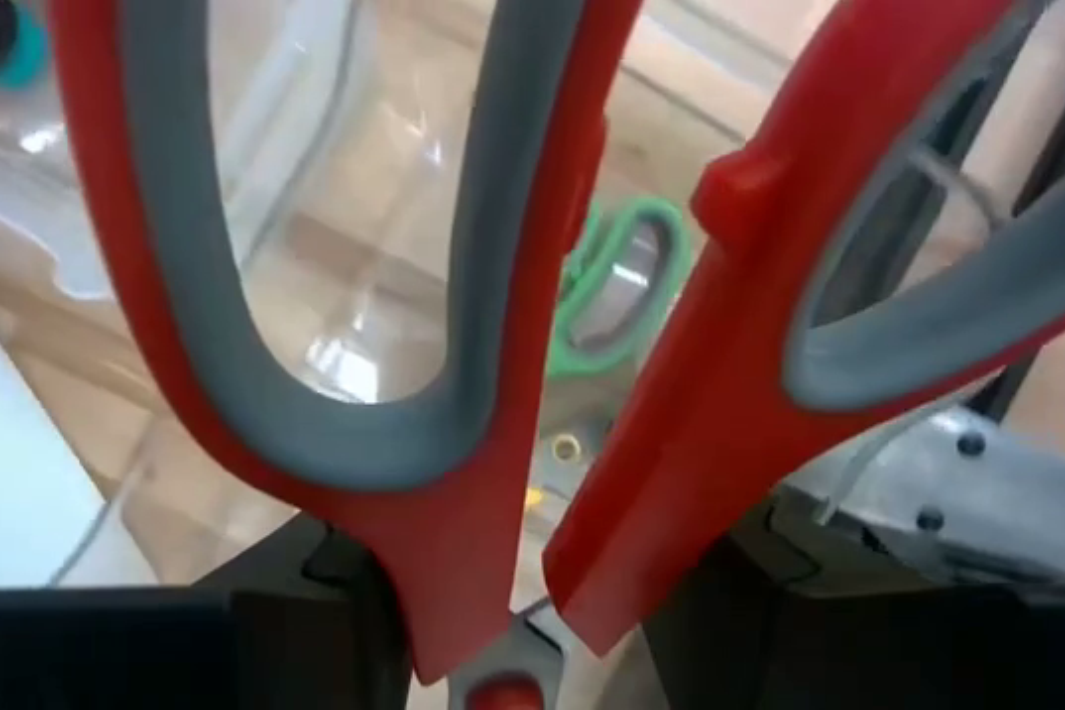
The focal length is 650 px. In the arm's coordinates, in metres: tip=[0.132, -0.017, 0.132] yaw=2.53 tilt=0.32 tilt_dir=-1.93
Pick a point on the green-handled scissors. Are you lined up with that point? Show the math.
Green-handled scissors: pixel (605, 294)
Going straight down, the gripper lands at: (535, 457)
Offset right in the picture ~ 0.029 m
Offset up in the picture ~ 0.033 m
Picture right, in the arm's axes = (cos(yaw), sin(yaw)) = (cos(2.53), sin(2.53)) = (-0.819, 0.574)
Picture up, in the arm's axes = (-sin(yaw), cos(yaw)) = (-0.574, -0.819)
Move = offset right * picture right + offset up * picture up = 0.029 * (-0.819, 0.574) + 0.033 * (-0.574, -0.819) = (-0.043, -0.010) m
Goal = tip + move = (0.132, -0.017) + (-0.043, -0.010) = (0.089, -0.027) m
Length of the move = sqrt((-0.043)**2 + (-0.010)**2) = 0.044 m
Lined up (within 0.02 m)? 0.044 >= 0.02, so no
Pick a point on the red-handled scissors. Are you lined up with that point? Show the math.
Red-handled scissors: pixel (496, 336)
Going straight down, the gripper lands at: (535, 457)
Offset right in the picture ~ -0.004 m
Offset up in the picture ~ 0.022 m
Picture right, in the arm's axes = (cos(yaw), sin(yaw)) = (cos(2.53), sin(2.53)) = (-0.819, 0.574)
Picture up, in the arm's axes = (-sin(yaw), cos(yaw)) = (-0.574, -0.819)
Move = offset right * picture right + offset up * picture up = -0.004 * (-0.819, 0.574) + 0.022 * (-0.574, -0.819) = (-0.009, -0.020) m
Goal = tip + move = (0.132, -0.017) + (-0.009, -0.020) = (0.123, -0.037) m
Length of the move = sqrt((-0.009)**2 + (-0.020)**2) = 0.022 m
Lined up (within 0.02 m)? 0.022 >= 0.02, so no
